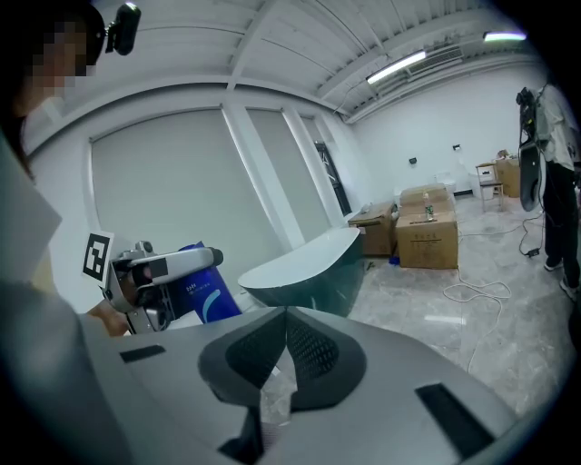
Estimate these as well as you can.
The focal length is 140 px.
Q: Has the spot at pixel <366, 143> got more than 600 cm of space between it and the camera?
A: Nope
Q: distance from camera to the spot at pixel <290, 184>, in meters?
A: 1.745 m from the camera.
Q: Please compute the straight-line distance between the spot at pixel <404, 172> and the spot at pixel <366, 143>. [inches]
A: Estimated: 47.5 in.
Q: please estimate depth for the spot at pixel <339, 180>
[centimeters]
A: It's 254.7 cm away.
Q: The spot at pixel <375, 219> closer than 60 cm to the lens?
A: Nope
